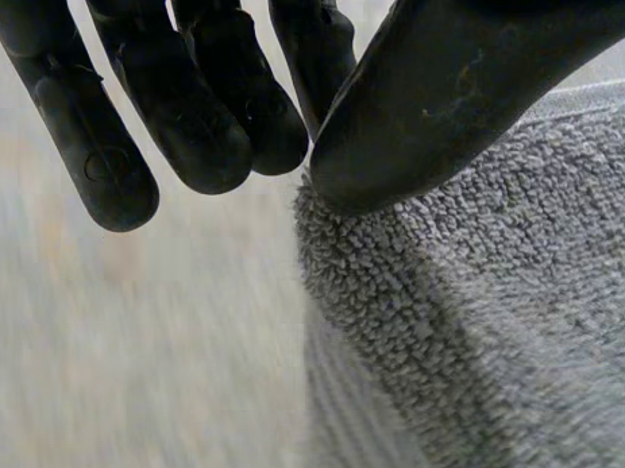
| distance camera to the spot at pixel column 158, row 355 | 0.464 meters |
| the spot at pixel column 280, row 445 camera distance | 0.479 meters |
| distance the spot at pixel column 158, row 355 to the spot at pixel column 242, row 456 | 0.115 meters |
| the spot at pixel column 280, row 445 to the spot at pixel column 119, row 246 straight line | 0.232 meters |
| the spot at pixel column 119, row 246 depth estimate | 0.474 meters |
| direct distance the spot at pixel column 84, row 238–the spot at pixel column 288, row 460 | 0.272 meters |
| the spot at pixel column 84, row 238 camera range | 0.466 meters |
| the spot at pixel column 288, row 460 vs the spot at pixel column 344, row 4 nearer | the spot at pixel column 288, row 460 |
